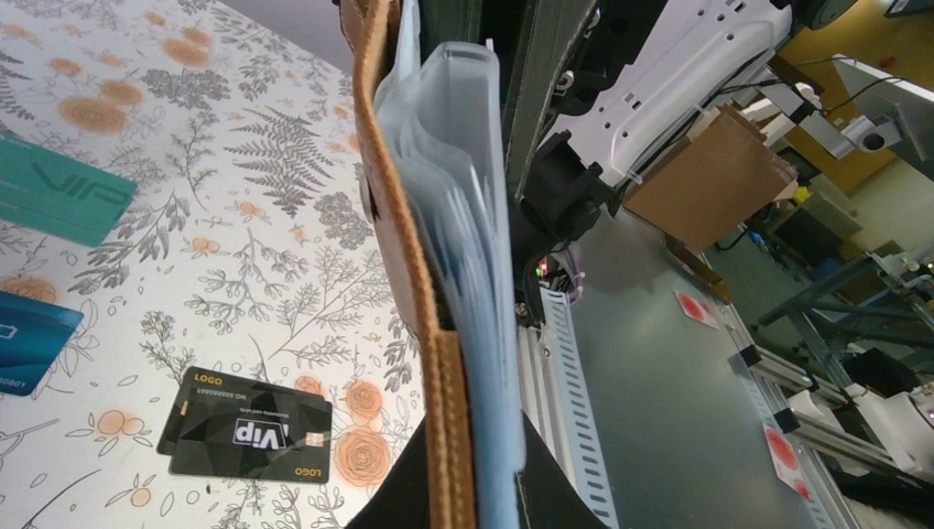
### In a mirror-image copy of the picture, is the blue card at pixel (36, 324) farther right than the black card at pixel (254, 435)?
yes

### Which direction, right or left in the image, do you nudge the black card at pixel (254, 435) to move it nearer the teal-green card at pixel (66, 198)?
left

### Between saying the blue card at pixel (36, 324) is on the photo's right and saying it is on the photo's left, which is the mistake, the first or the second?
the first

